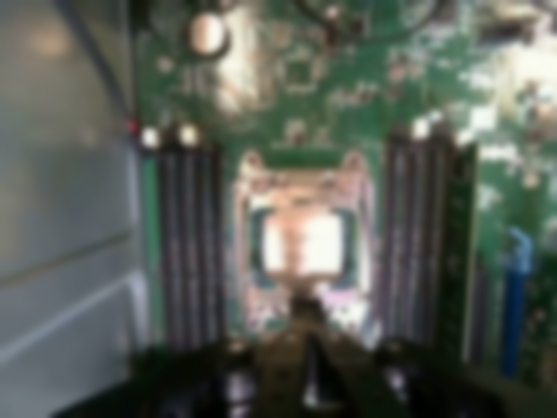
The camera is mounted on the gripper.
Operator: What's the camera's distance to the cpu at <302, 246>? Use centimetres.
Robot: The cpu at <302, 246> sits about 18.7 centimetres away.
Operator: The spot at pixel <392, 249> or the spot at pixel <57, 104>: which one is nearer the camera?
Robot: The spot at pixel <57, 104> is nearer the lens.
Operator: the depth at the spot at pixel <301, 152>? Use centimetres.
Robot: Around 18.9 centimetres.
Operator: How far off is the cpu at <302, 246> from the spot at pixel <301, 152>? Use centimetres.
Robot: roughly 5.1 centimetres
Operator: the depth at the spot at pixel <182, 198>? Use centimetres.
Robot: The camera is 19.2 centimetres from the spot at pixel <182, 198>.
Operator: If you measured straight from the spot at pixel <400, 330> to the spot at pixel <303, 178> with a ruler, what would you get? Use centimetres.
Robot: My estimate is 10.3 centimetres.
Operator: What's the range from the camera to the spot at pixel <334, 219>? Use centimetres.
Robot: Roughly 18.4 centimetres from the viewpoint.
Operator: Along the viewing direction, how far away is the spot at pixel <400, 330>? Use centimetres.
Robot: I'd say 19.5 centimetres.
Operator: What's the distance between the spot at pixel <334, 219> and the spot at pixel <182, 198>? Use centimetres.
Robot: About 8.5 centimetres apart.
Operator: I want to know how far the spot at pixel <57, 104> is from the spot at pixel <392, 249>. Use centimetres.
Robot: Estimated: 17.2 centimetres.
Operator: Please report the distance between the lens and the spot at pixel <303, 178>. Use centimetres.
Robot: 18.4 centimetres from the camera.
